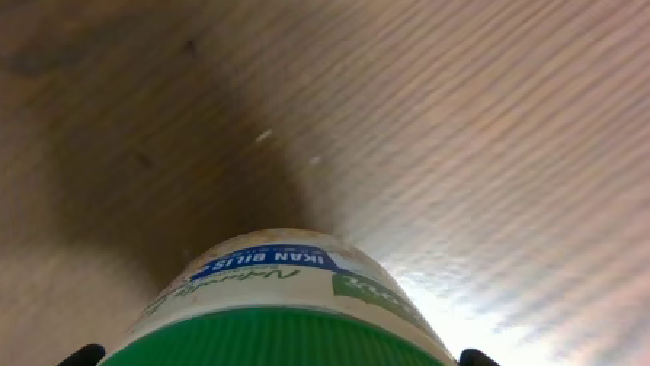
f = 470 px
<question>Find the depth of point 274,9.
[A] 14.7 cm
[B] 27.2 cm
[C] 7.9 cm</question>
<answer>A</answer>
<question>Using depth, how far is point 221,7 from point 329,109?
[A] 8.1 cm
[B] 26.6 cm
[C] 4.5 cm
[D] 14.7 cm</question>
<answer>C</answer>
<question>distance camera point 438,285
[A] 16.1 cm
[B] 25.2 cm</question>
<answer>A</answer>
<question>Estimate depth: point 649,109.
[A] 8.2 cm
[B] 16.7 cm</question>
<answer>B</answer>
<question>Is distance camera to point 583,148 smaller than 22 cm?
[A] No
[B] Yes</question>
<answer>B</answer>
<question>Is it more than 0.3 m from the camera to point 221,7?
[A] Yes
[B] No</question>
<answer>B</answer>
